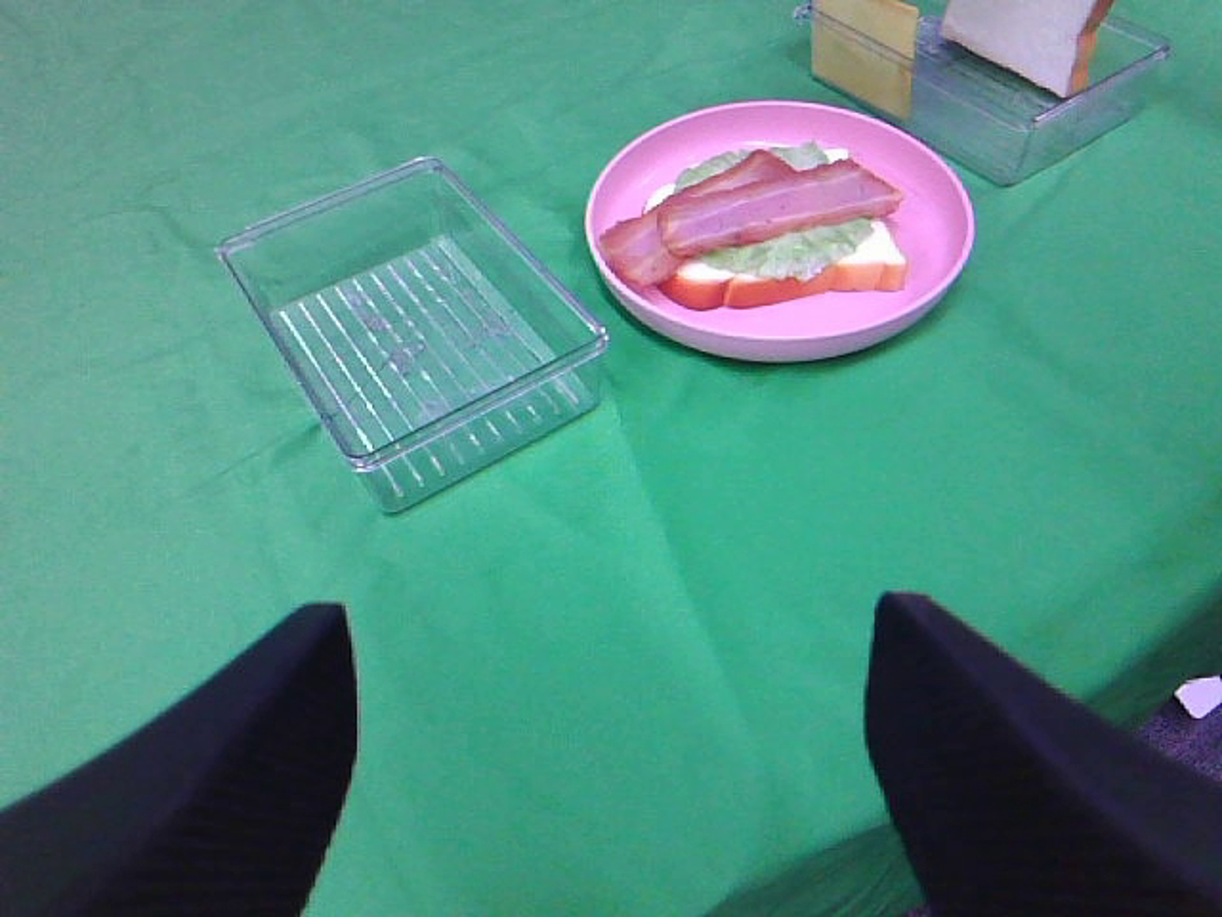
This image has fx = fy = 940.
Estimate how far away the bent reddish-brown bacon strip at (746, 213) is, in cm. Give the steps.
Real span ≈ 13.2 cm
Edge pixels: (660, 232), (884, 183)
Span in the image = √((884 - 660)² + (232 - 183)²) = 229 px
Depth = focal length × real span / span in the image = 940 × 13.2 / 229 = 54.2 cm
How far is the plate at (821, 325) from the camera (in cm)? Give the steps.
Real span ≈ 20.7 cm
Edge pixels: (587, 232), (972, 232)
Span in the image = 972 - 587 = 385 px
Depth = focal length × real span / span in the image = 940 × 20.7 / 385 = 50.5 cm
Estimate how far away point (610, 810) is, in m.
0.350
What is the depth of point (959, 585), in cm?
40.1
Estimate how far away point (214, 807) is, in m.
0.081
